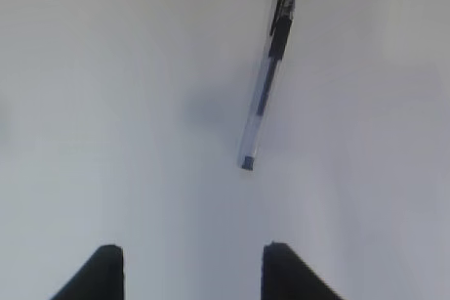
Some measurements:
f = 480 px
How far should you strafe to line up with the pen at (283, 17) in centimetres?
right: 6.7 centimetres
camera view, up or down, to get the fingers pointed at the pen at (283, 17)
up
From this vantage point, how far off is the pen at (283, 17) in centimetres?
34.4 centimetres
